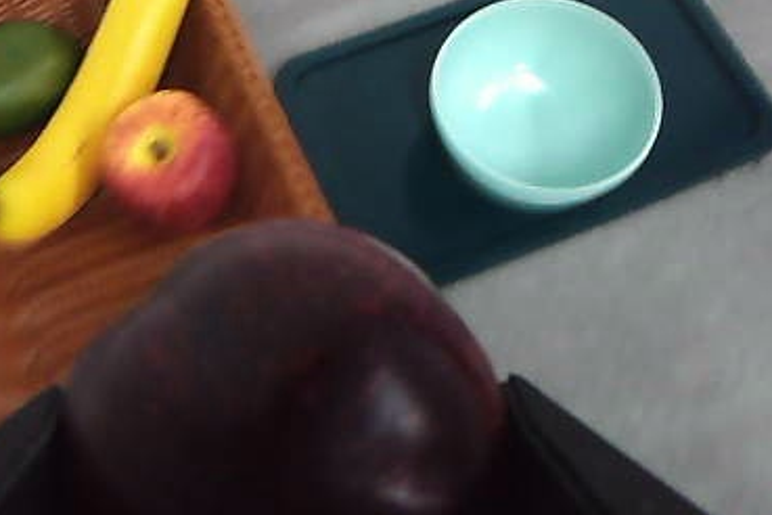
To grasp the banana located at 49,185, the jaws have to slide left.
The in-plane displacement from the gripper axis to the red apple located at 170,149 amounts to 0.061 m left and 0.080 m down.
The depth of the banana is 0.483 m.
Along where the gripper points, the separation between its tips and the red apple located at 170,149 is 0.345 m.
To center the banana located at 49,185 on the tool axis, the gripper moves 0.124 m left and 0.100 m down.
